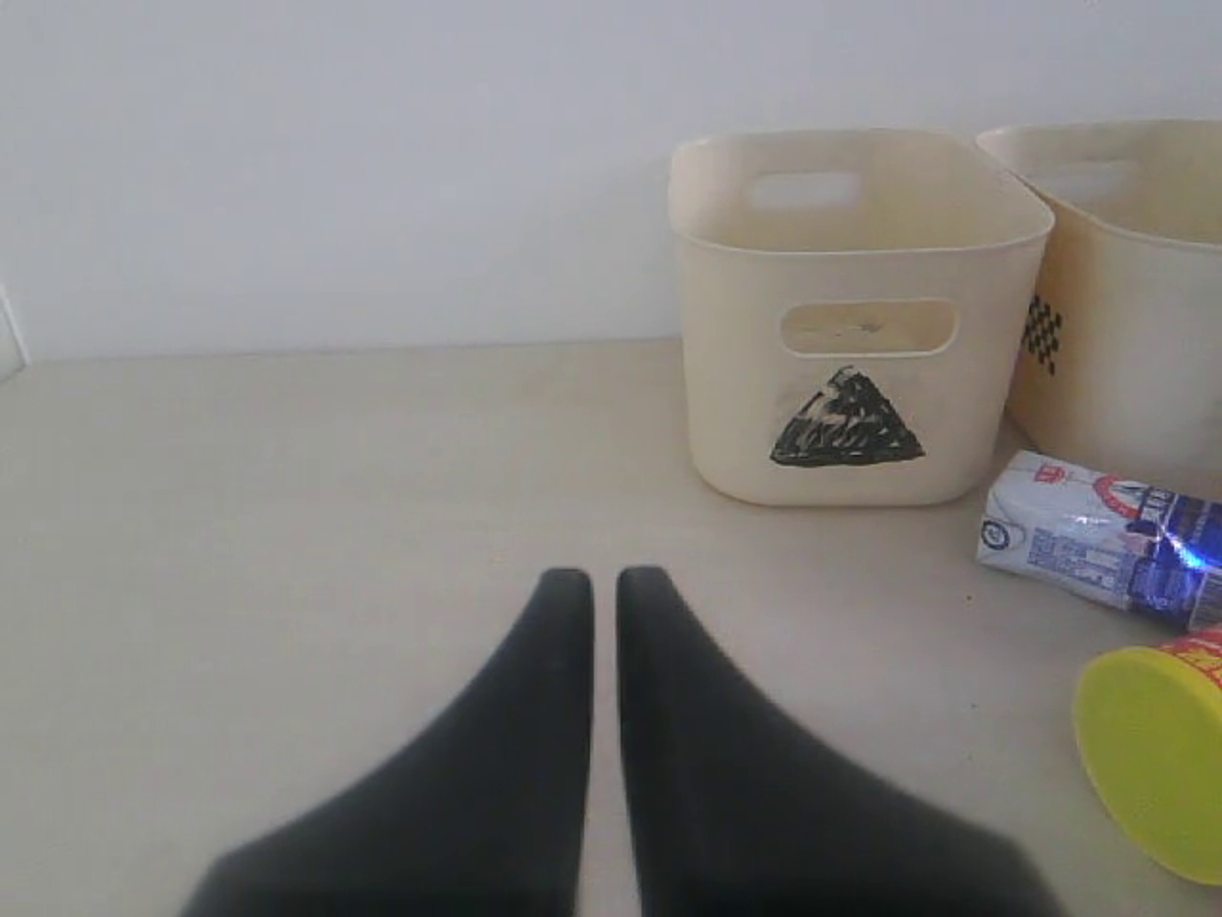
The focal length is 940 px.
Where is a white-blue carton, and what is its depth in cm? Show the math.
Pixel: (1098, 535)
Edges: (1091, 600), (1124, 480)
Size in pixels = √((1124 - 1091)² + (600 - 480)²) = 124 px
Actual size ≈ 5.2 cm
Depth = focal length · actual size / size in pixels = 940 · 5.2 / 124 = 39.4 cm
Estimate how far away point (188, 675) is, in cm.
39.2
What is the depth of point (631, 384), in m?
0.609
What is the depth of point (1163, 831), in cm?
29.6
